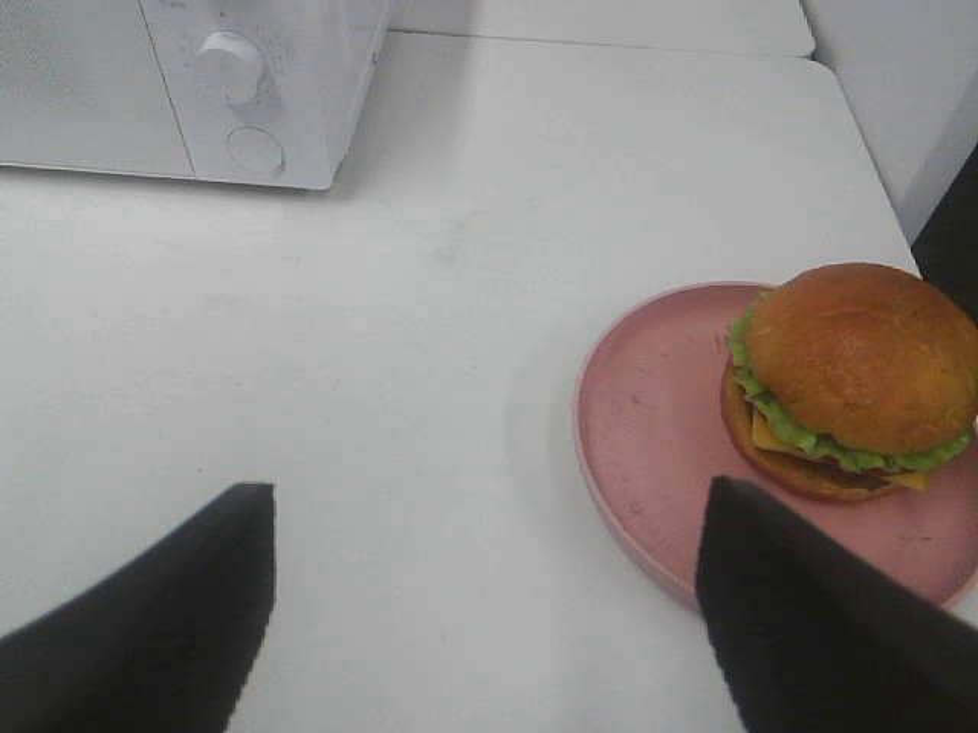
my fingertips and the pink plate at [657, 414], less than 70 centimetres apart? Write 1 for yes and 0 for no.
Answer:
1
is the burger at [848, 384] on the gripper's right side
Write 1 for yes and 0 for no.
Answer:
1
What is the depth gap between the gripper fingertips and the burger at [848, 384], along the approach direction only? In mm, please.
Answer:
About 202 millimetres.
